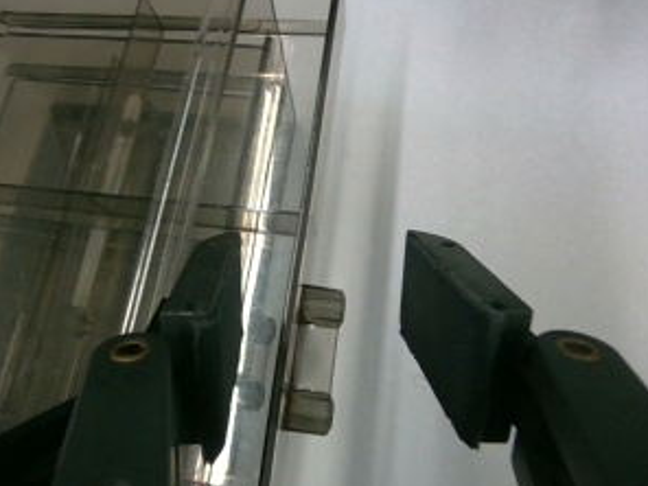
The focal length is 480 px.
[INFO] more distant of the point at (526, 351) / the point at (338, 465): The point at (338, 465)
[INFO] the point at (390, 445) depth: 7.5 inches
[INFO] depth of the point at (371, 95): 9.4 inches
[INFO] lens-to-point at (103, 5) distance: 6.2 inches
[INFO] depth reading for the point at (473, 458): 7.4 inches
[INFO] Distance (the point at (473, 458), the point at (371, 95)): 6.6 inches
